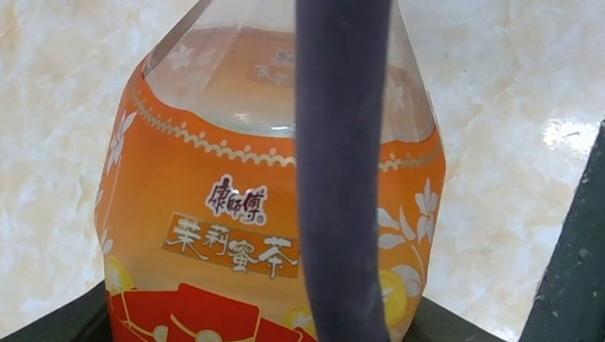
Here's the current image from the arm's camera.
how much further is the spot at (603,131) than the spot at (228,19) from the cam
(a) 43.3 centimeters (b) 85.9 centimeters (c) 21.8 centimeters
c

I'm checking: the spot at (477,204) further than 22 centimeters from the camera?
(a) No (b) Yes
b

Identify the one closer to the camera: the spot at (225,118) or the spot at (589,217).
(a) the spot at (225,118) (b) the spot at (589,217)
a

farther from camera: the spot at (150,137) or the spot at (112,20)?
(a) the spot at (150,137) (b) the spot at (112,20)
b

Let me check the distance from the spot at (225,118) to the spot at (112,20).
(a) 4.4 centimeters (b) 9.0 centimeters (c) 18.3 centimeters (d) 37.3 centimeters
d

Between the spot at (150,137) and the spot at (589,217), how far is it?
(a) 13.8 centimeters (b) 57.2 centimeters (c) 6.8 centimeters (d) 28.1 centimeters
d

